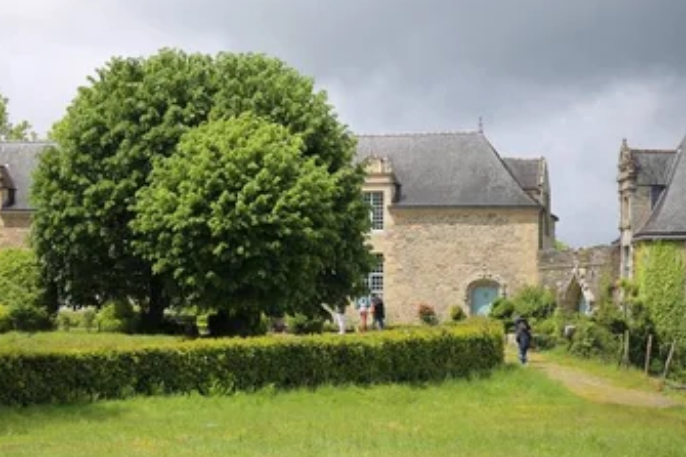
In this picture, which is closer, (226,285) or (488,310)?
(226,285)

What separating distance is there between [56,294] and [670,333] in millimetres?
19398

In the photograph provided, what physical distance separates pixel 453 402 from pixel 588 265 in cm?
1762

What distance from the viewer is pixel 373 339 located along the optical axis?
30942 mm

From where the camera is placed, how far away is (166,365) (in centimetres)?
2787

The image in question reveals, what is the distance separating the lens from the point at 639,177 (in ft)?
146

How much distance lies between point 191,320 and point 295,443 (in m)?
21.8

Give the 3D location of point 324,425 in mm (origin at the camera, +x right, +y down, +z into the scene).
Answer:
(-343, 3603, 24115)

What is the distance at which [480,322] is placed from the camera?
121 feet

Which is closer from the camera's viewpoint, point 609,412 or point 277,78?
point 609,412

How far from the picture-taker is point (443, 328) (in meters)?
33.6

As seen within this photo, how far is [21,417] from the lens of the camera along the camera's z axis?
24.9m

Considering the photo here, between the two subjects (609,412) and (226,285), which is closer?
(609,412)

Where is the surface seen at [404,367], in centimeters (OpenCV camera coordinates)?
(145, 331, 3128)

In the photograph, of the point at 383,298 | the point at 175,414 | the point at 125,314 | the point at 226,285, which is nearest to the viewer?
the point at 175,414

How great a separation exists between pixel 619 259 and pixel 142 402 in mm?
22215

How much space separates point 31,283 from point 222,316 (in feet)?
25.2

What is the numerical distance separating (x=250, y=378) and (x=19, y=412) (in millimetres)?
5461

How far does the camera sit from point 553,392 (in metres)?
31.0

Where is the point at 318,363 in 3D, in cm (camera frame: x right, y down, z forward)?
(-56, 306, 2975)

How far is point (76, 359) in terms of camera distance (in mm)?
26759

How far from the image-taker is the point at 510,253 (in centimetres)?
4920

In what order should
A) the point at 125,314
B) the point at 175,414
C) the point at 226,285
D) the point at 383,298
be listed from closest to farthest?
the point at 175,414, the point at 226,285, the point at 125,314, the point at 383,298
